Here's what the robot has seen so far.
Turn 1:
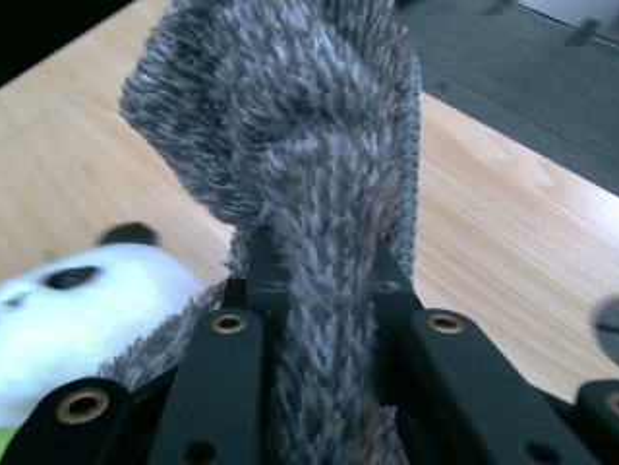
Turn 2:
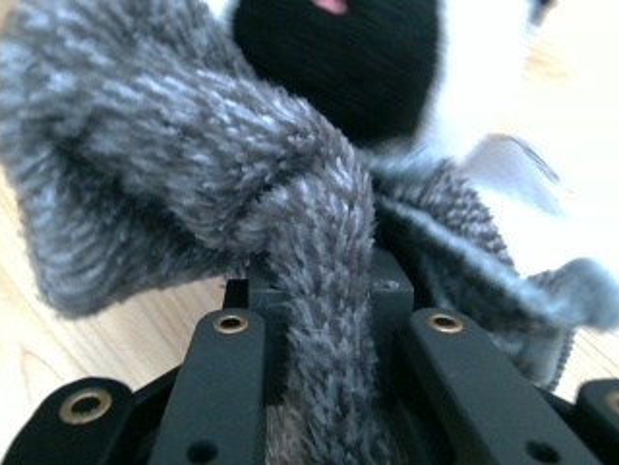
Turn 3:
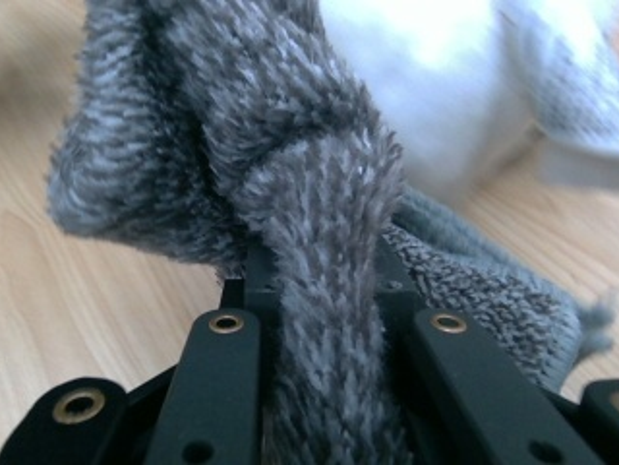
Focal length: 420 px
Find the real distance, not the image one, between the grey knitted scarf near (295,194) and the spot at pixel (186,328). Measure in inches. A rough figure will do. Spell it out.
Five inches.

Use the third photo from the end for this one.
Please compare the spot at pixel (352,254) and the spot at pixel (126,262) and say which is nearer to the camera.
The spot at pixel (352,254).

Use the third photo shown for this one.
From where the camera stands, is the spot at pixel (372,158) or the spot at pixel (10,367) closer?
The spot at pixel (372,158).

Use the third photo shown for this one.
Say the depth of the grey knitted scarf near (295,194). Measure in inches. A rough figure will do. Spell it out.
Three inches.

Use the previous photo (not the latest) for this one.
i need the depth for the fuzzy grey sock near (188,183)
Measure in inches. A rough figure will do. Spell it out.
Three inches.

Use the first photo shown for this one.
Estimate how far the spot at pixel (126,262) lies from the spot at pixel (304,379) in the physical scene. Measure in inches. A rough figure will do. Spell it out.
Seven inches.

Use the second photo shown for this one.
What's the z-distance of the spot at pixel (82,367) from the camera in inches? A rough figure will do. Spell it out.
Six inches.

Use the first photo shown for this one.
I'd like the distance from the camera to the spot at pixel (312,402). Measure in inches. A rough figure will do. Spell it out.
Three inches.

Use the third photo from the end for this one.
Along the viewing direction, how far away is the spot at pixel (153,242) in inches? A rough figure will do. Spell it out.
Ten inches.

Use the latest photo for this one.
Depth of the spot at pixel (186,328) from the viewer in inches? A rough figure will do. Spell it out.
Seven inches.

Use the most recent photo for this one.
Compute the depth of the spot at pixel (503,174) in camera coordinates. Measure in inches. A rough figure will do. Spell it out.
Nine inches.

